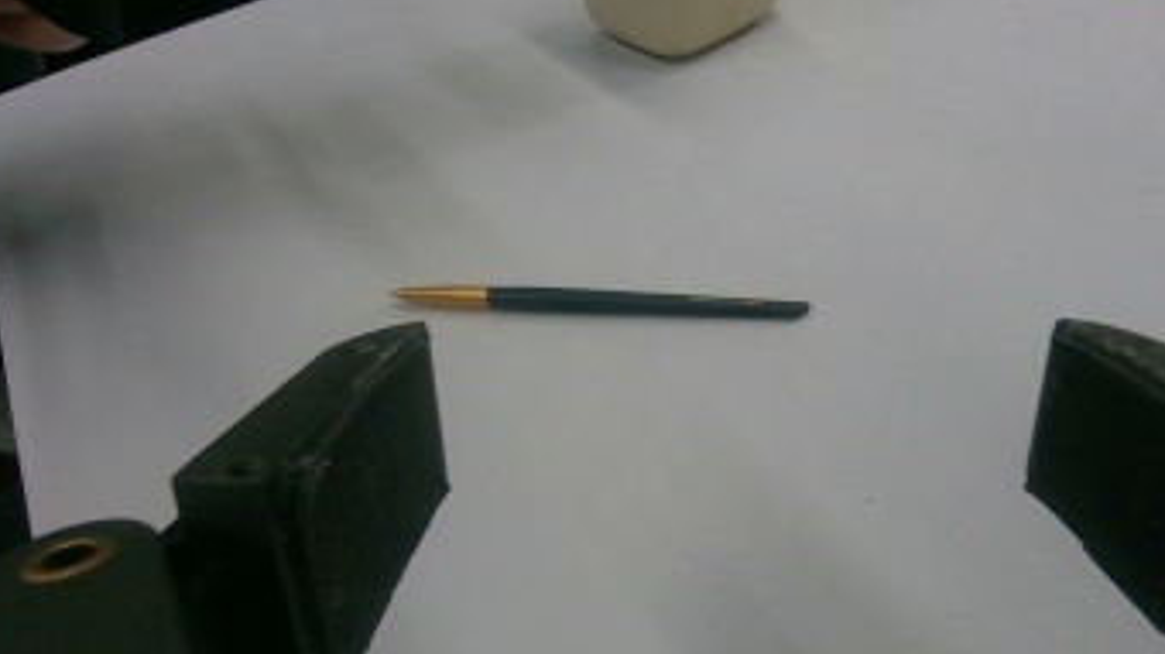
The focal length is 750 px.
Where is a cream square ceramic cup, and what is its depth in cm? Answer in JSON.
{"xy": [673, 15], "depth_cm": 33.9}
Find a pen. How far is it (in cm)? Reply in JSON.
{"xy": [512, 299], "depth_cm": 25.5}
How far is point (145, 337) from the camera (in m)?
0.278
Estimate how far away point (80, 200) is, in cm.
35.2
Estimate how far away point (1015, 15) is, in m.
0.349
